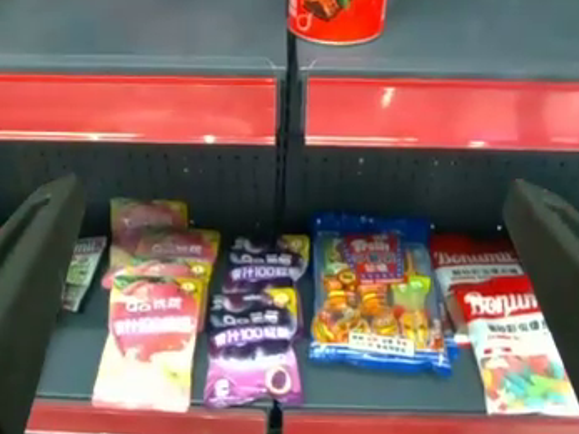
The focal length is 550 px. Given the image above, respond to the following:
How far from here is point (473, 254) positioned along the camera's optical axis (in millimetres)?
770

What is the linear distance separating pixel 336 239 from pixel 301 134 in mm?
422

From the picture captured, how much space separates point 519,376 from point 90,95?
21.68 inches

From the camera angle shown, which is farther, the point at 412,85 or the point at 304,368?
the point at 304,368

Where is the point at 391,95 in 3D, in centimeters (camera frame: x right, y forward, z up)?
(5.9, 32.0, 7.0)

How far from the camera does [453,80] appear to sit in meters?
0.318

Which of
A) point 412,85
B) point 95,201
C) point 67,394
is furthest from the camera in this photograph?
point 95,201

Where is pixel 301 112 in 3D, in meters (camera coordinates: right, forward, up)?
(0.007, 0.331, 0.063)

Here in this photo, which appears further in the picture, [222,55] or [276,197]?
[276,197]

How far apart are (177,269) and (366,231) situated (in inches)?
10.38

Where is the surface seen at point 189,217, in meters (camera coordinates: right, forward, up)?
(-0.149, 0.800, -0.002)

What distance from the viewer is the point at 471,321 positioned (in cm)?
66.6

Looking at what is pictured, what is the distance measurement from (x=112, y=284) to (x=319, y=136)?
440 mm

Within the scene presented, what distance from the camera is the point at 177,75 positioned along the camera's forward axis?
316 mm

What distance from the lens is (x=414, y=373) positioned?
2.100ft

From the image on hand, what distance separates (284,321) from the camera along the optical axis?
67.2 cm

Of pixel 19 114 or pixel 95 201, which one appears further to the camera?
pixel 95 201

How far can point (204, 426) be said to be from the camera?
0.600 m

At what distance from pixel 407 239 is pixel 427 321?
13.7 centimetres

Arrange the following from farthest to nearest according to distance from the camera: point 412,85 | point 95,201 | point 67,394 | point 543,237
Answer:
1. point 95,201
2. point 67,394
3. point 412,85
4. point 543,237

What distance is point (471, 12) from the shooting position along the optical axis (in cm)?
39.2

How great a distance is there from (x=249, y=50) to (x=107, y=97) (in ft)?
0.303

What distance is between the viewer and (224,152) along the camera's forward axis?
721 mm
